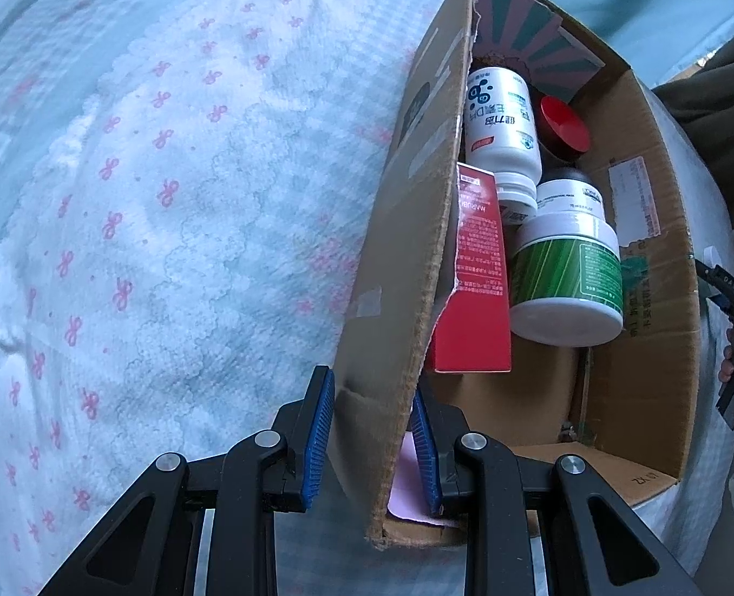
Could you work out the distance between the green-labelled white jar at (568, 270) and the white bottle at (501, 120)?
3.7 in
Quick one: depth of the open cardboard box at (636, 375)?
5.7 in
How much distance lies between the open cardboard box at (636, 375) and the red carton at (473, 287), point to point?
4.9 in
From the camera, how far is the green-labelled white jar at (568, 270)?
5.4 in
distance camera pixel (558, 273)
5.5 in
Estimate the camera's range to the red carton at (473, 287).
5.4 in
What's the depth to pixel (647, 294)?
6.0 in
How far away does the white bottle at (501, 120) sit from the point where this was shot?
6.3 in
